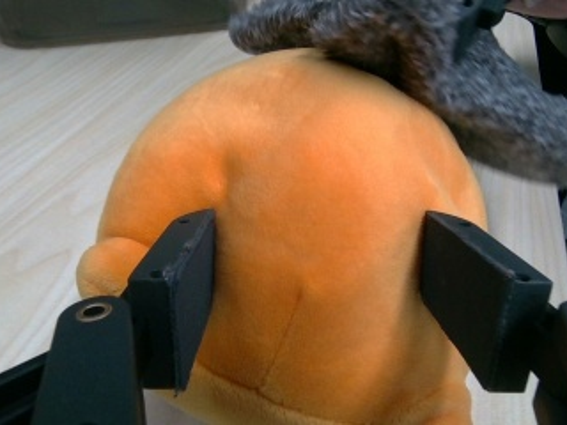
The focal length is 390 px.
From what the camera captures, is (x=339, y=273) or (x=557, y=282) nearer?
(x=339, y=273)

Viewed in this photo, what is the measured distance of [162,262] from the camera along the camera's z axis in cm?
7.1

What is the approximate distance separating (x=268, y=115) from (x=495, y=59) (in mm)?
88

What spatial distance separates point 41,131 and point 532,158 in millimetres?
253

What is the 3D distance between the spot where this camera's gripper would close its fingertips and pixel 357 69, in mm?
52

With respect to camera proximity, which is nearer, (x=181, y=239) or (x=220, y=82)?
(x=181, y=239)

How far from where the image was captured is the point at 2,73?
0.864 ft

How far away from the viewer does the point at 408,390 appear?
0.301 feet

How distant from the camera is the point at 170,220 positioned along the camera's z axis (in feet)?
0.33

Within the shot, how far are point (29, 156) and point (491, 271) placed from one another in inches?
9.36

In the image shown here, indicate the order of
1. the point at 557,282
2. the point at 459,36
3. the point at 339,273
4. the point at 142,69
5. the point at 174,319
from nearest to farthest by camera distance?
the point at 174,319 < the point at 339,273 < the point at 459,36 < the point at 557,282 < the point at 142,69

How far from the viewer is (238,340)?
0.10 metres

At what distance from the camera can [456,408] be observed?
9.3cm

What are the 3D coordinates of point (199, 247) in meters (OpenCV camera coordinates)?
(-0.018, 0.007, 0.082)

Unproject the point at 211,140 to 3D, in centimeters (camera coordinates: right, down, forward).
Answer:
(-1.9, -1.8, 9.9)

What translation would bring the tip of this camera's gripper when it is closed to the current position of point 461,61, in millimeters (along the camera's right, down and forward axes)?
(49, -58, 12)

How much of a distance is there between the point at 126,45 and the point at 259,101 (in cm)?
25.6

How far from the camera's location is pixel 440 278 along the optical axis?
8.8 centimetres

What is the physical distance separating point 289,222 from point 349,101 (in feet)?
0.11

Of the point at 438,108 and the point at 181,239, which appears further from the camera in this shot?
the point at 438,108

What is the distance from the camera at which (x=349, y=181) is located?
0.297ft

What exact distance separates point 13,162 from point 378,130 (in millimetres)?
210

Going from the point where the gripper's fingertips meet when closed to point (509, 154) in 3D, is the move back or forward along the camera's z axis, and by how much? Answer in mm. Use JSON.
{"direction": "forward", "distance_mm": 19}

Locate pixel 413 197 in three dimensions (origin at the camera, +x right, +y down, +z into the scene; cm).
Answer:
(3.2, -0.4, 9.6)

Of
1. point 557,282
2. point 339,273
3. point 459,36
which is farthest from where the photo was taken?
point 557,282

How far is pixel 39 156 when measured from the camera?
218mm

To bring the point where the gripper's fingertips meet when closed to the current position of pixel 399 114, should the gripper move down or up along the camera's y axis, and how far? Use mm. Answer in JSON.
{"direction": "up", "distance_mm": 33}
